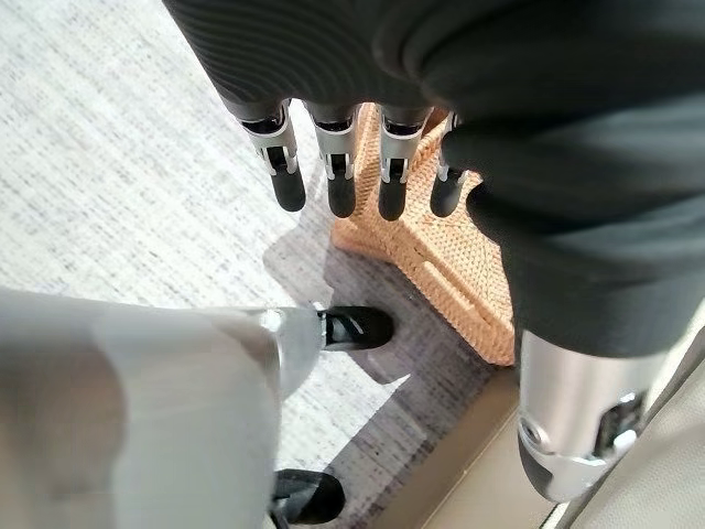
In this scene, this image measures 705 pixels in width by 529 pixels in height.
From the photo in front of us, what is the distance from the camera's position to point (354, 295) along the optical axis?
0.582 metres

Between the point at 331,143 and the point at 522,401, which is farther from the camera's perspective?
the point at 331,143

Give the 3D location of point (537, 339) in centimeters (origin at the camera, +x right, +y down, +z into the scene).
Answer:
(3.5, 1.1, 6.9)

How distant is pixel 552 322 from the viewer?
63 millimetres

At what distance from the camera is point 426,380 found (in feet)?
1.938

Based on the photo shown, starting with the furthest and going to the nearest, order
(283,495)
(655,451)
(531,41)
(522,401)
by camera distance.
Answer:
(283,495), (655,451), (522,401), (531,41)

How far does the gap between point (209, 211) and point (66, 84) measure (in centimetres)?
29.6

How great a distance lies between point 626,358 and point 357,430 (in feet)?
1.818

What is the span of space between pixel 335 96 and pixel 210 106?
600mm

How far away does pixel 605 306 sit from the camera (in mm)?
56

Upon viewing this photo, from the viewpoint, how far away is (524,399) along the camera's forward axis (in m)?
0.079

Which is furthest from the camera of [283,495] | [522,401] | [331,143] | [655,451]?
[283,495]

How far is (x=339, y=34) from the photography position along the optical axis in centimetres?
6.4

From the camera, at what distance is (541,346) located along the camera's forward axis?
6.8cm

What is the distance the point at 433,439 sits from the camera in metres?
0.585

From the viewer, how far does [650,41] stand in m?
0.038

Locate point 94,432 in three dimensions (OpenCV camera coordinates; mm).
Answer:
(-105, 58, 135)

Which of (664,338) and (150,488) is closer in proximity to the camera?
(664,338)

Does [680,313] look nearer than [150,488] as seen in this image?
Yes

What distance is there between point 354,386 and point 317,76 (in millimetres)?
536

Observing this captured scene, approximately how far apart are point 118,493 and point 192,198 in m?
0.501

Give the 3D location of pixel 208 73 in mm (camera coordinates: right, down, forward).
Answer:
(-39, -53, 87)

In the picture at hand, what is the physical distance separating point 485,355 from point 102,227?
59.9cm
